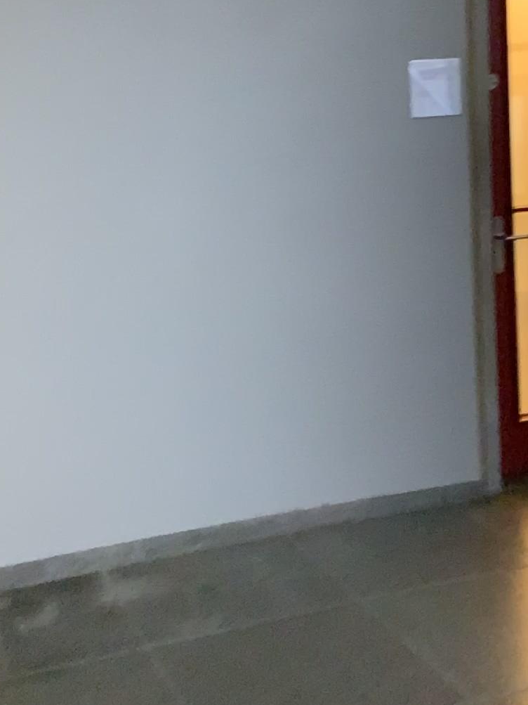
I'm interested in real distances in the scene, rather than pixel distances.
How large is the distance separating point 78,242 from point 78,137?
0.36 metres

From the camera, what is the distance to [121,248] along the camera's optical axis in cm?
383

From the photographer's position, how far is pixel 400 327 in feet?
14.0

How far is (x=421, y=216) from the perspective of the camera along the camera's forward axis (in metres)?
4.22

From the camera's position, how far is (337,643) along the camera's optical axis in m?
3.30

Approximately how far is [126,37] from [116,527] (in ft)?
5.60

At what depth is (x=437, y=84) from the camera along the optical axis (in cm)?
415

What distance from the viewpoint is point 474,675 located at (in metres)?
3.09

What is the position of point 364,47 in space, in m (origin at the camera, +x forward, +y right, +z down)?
(4.02, 0.37, -1.12)

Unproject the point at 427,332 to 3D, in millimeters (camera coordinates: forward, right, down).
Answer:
(4323, 629, -79)

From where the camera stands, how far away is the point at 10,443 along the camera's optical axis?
3806 millimetres

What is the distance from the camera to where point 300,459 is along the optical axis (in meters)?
4.22

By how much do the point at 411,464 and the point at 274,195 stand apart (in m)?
1.20

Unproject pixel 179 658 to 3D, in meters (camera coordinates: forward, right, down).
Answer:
(3.26, -0.24, 0.86)

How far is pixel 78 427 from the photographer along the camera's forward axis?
12.7 ft
